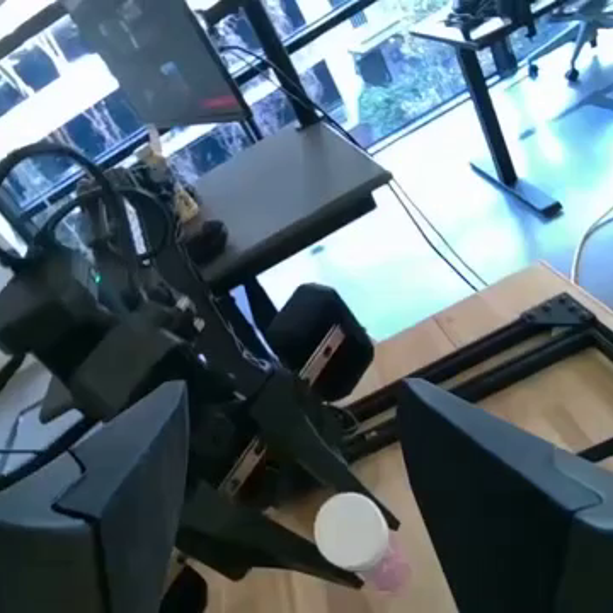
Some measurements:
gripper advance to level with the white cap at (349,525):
0.063 m
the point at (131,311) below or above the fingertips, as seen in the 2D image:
Above
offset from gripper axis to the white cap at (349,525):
Right 0.026 m / down 0.088 m
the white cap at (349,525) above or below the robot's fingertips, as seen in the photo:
Below
